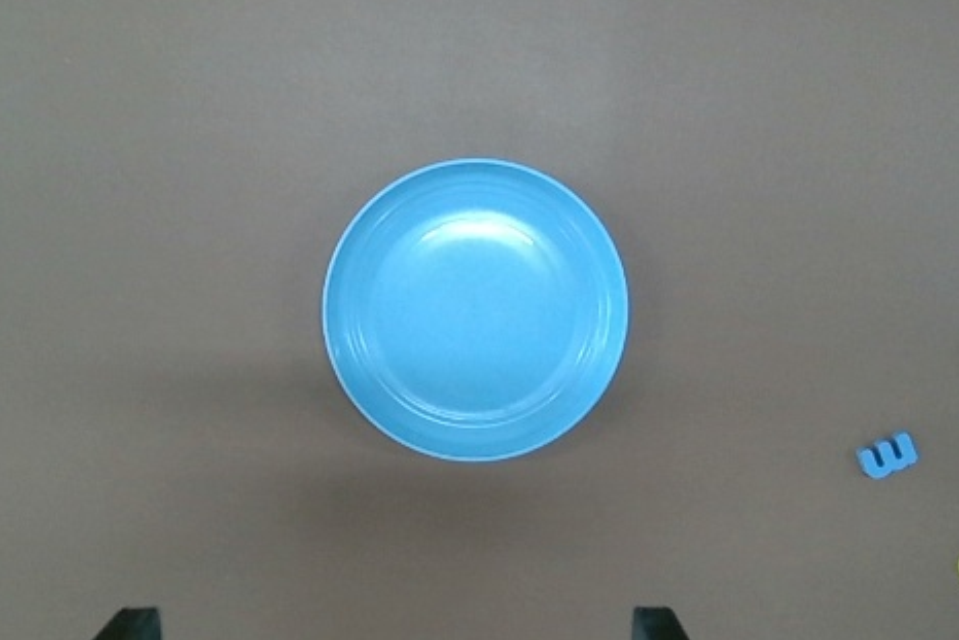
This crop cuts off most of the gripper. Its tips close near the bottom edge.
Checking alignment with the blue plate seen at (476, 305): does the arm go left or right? Right
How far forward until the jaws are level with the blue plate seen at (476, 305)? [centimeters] About 37.4 centimeters
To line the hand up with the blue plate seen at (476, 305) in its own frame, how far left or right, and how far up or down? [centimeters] 2.8 centimeters to the right, then 4.2 centimeters up
